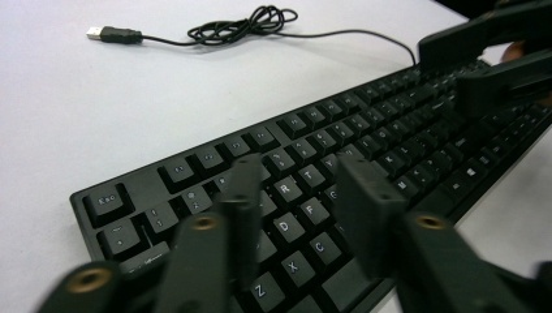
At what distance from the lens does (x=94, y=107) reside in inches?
8.05

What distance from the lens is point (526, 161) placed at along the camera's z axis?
0.258m

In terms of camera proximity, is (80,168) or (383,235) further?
(80,168)

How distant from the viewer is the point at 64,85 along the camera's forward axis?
0.213 meters

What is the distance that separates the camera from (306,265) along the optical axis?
0.455 ft

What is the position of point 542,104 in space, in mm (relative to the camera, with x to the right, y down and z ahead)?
(280, -54, 295)

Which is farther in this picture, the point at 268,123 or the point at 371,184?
the point at 268,123

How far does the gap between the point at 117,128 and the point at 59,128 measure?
0.036 metres

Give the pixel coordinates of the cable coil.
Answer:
[241,22]

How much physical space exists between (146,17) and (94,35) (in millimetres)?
65

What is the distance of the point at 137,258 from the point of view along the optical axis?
0.413 feet

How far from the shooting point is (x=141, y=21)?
29.2cm

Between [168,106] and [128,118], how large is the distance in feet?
0.099

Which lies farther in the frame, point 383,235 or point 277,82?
point 277,82

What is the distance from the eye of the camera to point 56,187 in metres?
0.161

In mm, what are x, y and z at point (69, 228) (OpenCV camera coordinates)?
(-109, 38, 148)

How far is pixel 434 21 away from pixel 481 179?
0.352m

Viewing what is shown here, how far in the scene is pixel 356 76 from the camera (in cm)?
29.9
